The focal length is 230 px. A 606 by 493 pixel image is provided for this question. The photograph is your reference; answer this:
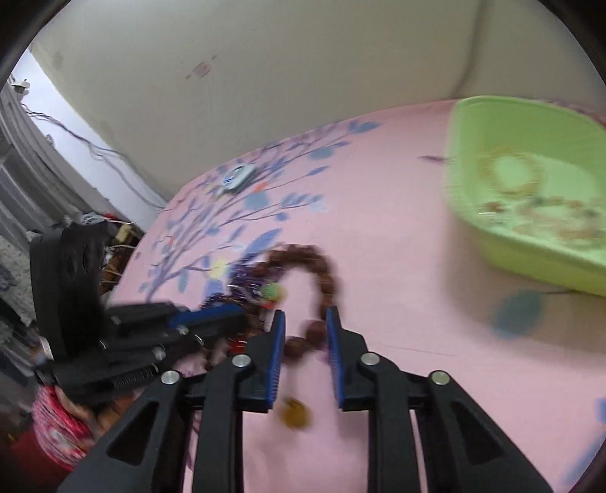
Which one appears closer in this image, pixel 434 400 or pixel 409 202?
pixel 434 400

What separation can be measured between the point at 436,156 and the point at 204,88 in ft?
1.311

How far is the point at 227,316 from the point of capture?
15.7 centimetres

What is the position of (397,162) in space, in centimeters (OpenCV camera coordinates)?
(9.5, -9.9, 21.1)

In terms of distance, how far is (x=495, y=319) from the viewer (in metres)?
0.095

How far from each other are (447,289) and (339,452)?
11.6 centimetres

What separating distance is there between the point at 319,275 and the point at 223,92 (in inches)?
14.89

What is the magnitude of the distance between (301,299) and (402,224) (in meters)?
0.097

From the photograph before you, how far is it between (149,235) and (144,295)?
11.02 inches

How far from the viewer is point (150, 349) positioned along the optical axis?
110mm

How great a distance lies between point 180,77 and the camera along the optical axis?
0.290m

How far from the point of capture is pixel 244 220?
11.44 inches

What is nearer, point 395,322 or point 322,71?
point 395,322

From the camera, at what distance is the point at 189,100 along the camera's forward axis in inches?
13.48

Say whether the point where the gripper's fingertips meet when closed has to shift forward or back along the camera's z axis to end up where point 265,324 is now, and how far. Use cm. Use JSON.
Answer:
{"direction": "forward", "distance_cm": 4.7}

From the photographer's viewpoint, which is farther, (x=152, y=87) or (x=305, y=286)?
(x=152, y=87)

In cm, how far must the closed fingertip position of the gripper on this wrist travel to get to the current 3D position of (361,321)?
3.7

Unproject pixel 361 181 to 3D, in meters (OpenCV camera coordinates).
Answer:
(0.057, -0.079, 0.221)

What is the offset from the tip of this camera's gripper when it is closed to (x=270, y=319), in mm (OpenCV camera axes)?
(-28, 10, 50)

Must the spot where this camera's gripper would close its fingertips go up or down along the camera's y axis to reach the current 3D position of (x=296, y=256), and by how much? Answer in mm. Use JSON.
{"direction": "up", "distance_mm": 39}

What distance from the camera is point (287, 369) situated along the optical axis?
5.80 inches

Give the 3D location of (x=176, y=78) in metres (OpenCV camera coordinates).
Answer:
(-0.246, -0.347, 0.293)

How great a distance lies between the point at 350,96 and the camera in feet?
0.903

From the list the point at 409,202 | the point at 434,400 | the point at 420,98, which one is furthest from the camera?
the point at 420,98

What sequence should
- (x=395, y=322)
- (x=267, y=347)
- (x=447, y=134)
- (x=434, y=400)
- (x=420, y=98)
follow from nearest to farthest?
(x=434, y=400)
(x=267, y=347)
(x=395, y=322)
(x=447, y=134)
(x=420, y=98)

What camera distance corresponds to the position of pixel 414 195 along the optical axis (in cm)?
17.7

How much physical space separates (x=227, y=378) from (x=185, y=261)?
0.982 feet
